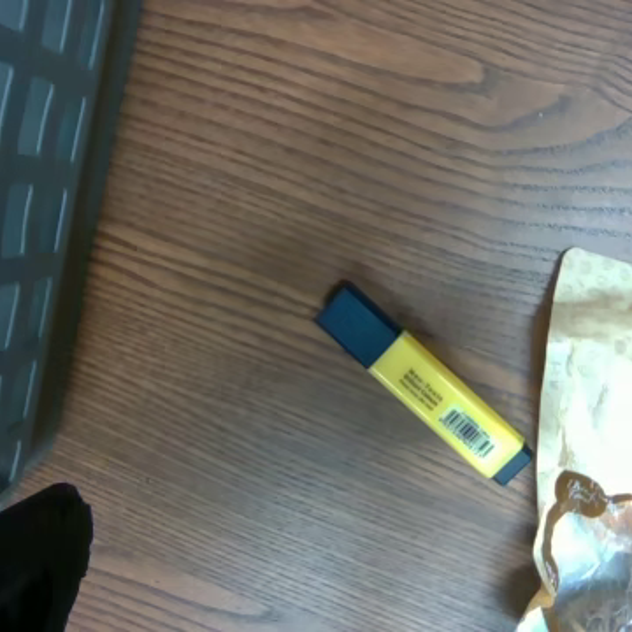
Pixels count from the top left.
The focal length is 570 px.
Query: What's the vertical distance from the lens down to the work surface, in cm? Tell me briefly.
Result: It's 26.3cm up.
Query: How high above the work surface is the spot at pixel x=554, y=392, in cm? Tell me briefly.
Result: It's 2.0cm up.
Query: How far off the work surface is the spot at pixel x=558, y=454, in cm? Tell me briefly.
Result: Its height is 1.9cm.
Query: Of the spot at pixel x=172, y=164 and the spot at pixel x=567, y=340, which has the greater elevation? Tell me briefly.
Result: The spot at pixel x=567, y=340 is higher.
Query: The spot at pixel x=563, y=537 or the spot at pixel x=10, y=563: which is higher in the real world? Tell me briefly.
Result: The spot at pixel x=10, y=563 is higher.
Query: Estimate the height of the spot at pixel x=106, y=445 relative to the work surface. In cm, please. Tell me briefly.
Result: Its height is 0.0cm.
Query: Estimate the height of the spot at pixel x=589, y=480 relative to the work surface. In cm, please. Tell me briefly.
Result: Its height is 2.3cm.
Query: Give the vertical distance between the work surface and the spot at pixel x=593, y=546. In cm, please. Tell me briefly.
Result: Its height is 1.9cm.
